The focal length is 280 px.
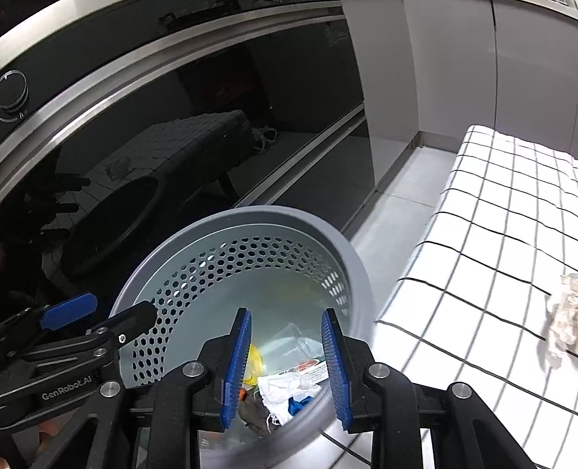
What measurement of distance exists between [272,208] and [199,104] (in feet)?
0.650

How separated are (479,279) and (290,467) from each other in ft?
0.682

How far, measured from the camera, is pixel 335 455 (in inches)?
5.16

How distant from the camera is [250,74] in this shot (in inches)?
15.33

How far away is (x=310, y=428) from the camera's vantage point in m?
0.137

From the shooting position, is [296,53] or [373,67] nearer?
[296,53]

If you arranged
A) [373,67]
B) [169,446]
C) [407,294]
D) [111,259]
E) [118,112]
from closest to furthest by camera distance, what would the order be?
1. [169,446]
2. [407,294]
3. [118,112]
4. [111,259]
5. [373,67]

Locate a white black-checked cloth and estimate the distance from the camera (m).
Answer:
[508,228], 0.218 m

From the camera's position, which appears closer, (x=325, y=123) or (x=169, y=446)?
(x=169, y=446)

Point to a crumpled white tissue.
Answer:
(575, 321)

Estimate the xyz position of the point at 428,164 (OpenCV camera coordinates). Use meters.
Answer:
(0.580, -0.300, 1.026)

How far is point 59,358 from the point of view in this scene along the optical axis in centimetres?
8.1

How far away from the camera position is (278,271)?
34.9 cm

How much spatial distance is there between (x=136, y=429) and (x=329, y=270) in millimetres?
229

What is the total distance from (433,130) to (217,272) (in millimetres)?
1127

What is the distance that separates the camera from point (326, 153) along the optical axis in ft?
2.005

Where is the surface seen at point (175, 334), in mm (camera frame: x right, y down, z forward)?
(-148, 128, 320)

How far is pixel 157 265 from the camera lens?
0.300 m

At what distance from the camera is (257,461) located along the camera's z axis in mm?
127
